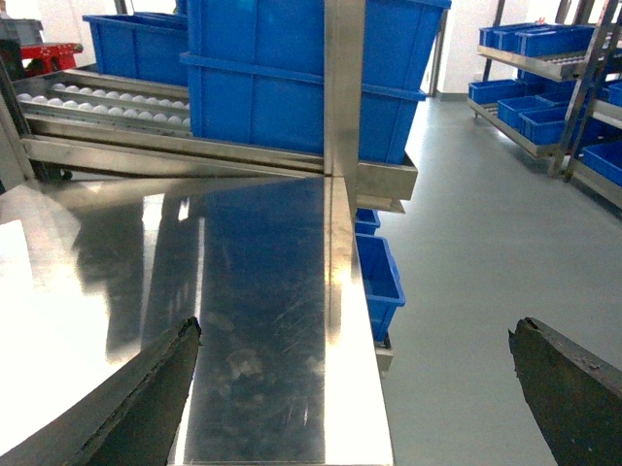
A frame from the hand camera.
- Which of these two is further from the camera: the steel table at (252, 292), the spot at (369, 394)? Reply in plain English.
- Between the steel table at (252, 292) and the spot at (369, 394), the more distant from the lens is the steel table at (252, 292).
- How far would I have to move to get from the spot at (275, 413) to the steel table at (252, 292) in a straight line? Reply in plain English.
- The straight-line distance between the spot at (275, 413) and the steel table at (252, 292) is 161 mm.
- What's the length of the vector from the spot at (552, 432) to the spot at (370, 390)? Reply in plain English.
- As the crow flies, the spot at (552, 432) to the spot at (370, 390) is 256 mm.
- Estimate the camera's range to the spot at (275, 413). Reply in plain English.
- Looking through the camera, the spot at (275, 413) is about 308 mm away.
- Need to know if the spot at (552, 432) is further from the camera than the spot at (370, 390). Return a boolean.
- False
- Let me know whether the spot at (58, 346) is farther from the camera than 200 mm. Return a boolean.
- True
